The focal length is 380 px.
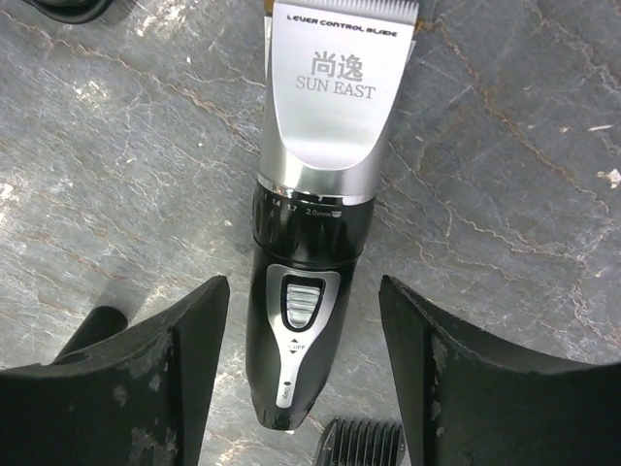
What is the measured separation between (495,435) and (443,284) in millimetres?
115

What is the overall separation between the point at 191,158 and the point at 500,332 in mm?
165

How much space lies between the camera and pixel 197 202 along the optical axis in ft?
0.51

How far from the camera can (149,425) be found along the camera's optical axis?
0.255 ft

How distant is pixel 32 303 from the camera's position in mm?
178

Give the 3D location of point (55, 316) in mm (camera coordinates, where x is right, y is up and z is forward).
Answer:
(-122, -40, 182)

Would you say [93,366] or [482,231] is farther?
[482,231]

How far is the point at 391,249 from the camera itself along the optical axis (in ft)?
0.54

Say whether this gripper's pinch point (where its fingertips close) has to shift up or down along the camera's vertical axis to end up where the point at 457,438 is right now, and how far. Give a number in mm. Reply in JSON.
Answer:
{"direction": "down", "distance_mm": 21}

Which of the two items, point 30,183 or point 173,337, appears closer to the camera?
point 173,337

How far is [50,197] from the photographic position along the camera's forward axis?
0.503 feet

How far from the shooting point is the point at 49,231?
16.0 centimetres

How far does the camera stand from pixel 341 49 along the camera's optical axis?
0.10 metres

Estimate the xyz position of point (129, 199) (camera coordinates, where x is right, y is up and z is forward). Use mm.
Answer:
(-73, 14, 154)

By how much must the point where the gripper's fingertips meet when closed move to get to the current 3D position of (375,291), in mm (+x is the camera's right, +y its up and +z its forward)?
(33, -6, 26)

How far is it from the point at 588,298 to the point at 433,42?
0.14 meters

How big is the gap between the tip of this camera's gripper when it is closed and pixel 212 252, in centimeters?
4.5

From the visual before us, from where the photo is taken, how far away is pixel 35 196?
0.15 m

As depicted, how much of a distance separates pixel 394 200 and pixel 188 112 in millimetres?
86

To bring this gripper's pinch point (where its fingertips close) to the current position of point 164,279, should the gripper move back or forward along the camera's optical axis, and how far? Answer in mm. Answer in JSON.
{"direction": "forward", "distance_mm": 23}

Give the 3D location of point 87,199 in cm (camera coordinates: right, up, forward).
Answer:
(-9.0, 1.4, 15.4)

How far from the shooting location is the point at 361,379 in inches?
7.92

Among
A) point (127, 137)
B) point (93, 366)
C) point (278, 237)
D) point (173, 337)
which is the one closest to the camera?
point (93, 366)

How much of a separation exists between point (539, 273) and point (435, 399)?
11.2 cm

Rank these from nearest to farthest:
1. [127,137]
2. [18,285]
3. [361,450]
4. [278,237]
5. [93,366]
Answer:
[93,366]
[278,237]
[127,137]
[18,285]
[361,450]

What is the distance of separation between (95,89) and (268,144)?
2.85 inches
